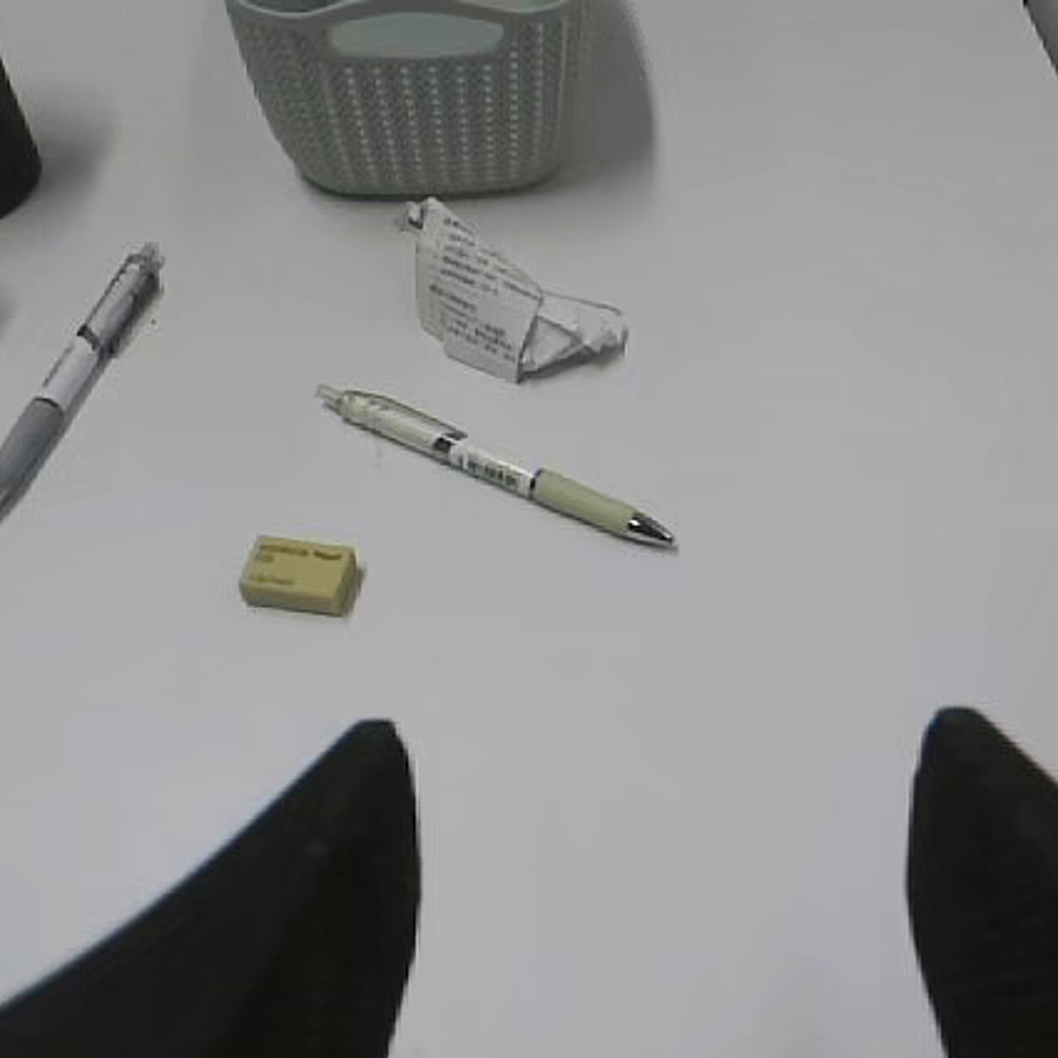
Depth-wise, the paper at pixel <489, 312> or the eraser at pixel <294, 573>: which comes first?
Answer: The eraser.
Depth to the basket at pixel <394, 98>, please. [inches] No need to be exact.
Answer: 19 inches.
To grasp the eraser at pixel <294, 573>, what opening width is needed? [inches] No need to be exact.
Answer: 1 inch.
